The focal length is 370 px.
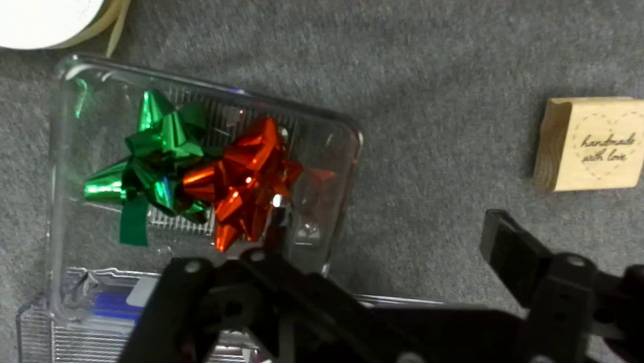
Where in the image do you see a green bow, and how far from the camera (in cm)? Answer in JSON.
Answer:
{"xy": [165, 130], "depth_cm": 14.4}

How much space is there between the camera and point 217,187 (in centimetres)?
14.8

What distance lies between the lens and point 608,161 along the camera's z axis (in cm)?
20.6

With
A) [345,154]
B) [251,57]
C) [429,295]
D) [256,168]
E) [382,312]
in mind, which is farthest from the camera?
[429,295]

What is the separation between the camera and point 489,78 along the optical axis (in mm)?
208

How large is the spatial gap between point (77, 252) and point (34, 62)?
104 millimetres

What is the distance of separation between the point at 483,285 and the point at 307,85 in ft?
0.588

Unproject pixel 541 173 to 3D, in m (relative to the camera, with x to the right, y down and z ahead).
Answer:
(0.130, -0.006, 0.219)

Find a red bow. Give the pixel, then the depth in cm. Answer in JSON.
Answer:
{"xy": [242, 181], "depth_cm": 15.2}

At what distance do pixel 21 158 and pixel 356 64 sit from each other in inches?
7.24

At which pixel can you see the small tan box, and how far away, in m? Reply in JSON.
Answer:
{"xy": [598, 146], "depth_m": 0.203}

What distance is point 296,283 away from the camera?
0.312ft

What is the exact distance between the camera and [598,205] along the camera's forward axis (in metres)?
0.244

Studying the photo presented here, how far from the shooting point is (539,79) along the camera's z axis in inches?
8.35

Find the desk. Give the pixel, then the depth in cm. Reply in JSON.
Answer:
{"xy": [427, 150], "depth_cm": 21.8}

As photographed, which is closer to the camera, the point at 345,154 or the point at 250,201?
the point at 250,201

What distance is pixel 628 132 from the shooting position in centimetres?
20.3

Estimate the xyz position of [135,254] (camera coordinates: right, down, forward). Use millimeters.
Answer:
(-110, 42, 218)

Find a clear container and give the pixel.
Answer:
(236, 92)

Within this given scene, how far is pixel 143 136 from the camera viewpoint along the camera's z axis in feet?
0.468

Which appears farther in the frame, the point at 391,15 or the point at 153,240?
the point at 153,240

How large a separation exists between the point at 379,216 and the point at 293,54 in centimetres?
10.7
